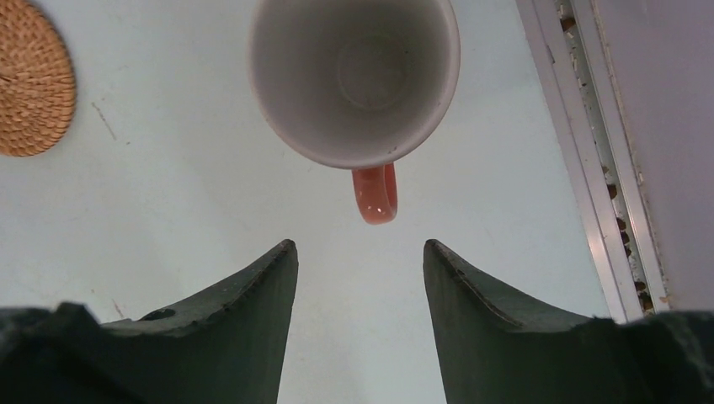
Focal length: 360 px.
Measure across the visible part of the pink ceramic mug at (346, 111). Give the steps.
Real size ≈ 6.2 cm
Opposite edges: (262, 111), (445, 111)
Size in the image = 445 − 262 = 183 px
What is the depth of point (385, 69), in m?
0.197
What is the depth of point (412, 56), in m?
0.187
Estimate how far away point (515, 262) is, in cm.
22.0
